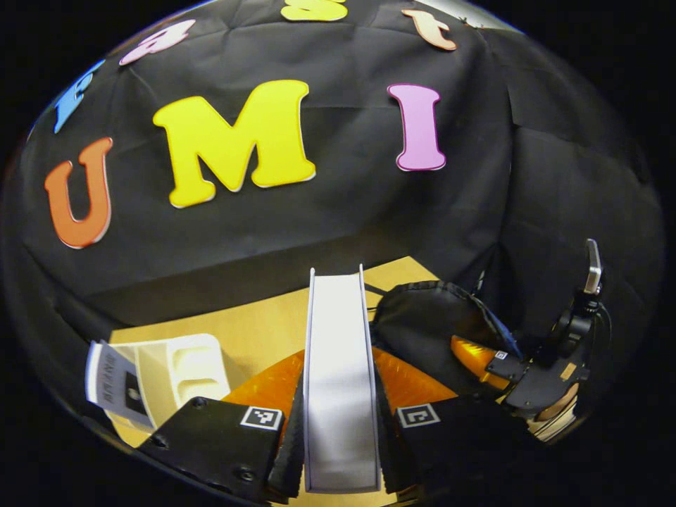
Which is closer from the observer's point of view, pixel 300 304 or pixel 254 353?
pixel 254 353

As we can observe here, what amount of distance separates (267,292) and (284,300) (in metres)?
0.058

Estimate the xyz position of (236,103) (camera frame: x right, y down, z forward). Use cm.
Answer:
(-21.4, -36.1, 33.9)

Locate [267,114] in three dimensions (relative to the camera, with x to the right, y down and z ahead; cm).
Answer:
(-14.9, -33.6, 37.8)

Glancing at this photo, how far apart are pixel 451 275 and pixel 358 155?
562mm

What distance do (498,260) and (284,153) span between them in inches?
32.61

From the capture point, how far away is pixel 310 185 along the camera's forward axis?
0.506m

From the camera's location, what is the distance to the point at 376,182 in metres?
0.535

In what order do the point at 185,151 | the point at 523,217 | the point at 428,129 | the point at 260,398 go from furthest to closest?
the point at 523,217 > the point at 428,129 > the point at 185,151 > the point at 260,398

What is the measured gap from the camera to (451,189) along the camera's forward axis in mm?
545

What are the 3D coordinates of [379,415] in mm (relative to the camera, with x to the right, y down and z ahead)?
(17, 77, 70)

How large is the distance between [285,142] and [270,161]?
5.8cm

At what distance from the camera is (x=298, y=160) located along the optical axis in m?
0.458

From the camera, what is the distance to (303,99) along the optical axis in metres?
0.377

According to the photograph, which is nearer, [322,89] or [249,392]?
[249,392]

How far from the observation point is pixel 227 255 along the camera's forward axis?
20.17 inches

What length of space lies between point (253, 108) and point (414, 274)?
0.676 meters

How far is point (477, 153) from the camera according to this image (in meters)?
0.475

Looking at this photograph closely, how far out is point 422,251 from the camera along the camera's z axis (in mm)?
688

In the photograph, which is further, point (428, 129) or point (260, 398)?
point (428, 129)

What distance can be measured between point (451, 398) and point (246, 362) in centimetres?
47.1

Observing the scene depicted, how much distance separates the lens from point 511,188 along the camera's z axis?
520 mm

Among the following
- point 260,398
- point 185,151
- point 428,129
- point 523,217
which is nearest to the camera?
point 260,398
